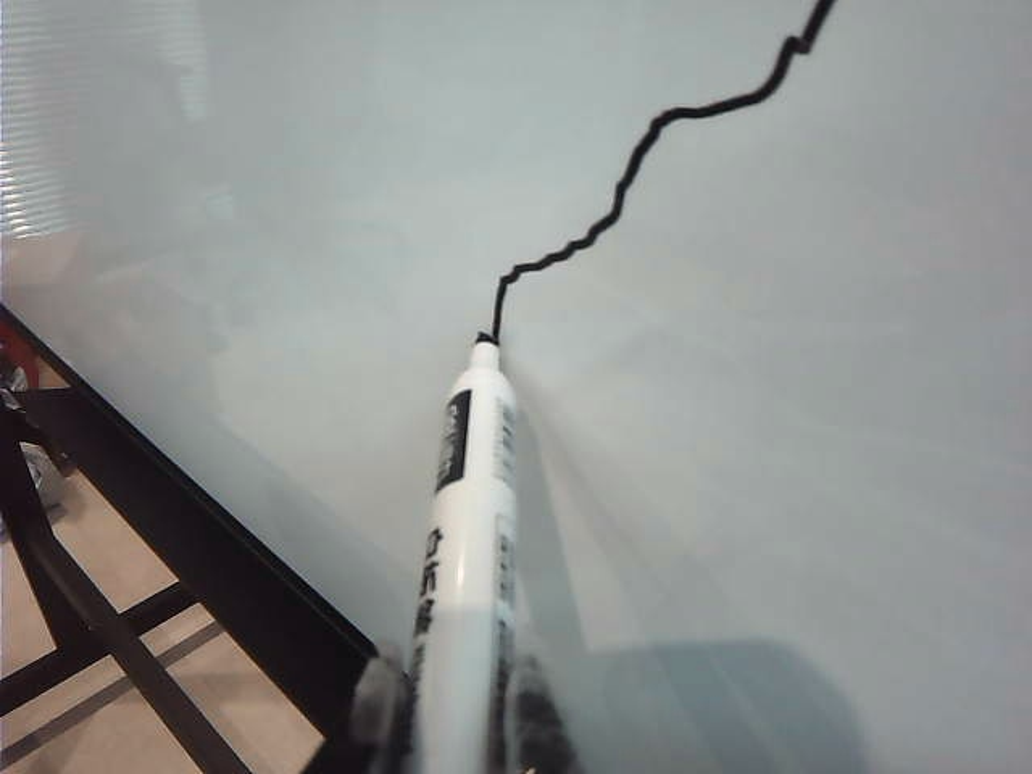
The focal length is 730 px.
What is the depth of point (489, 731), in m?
0.088
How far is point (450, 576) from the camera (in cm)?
10.8
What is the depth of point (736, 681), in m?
0.172
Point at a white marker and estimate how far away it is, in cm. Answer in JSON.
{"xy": [463, 613], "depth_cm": 10.2}
